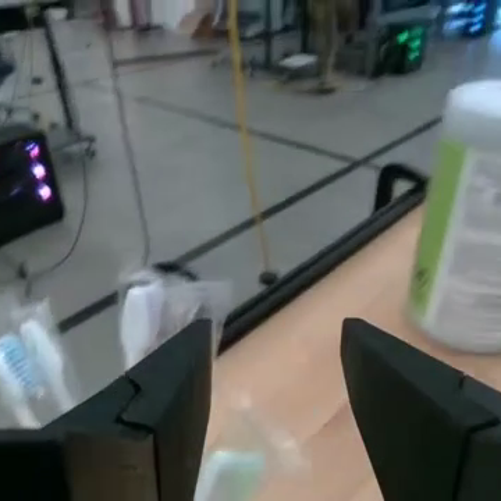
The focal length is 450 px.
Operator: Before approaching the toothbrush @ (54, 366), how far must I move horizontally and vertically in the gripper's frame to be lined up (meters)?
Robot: 0.09 left / 0.06 down
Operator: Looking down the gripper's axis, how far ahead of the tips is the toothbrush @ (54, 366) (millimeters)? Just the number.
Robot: 75
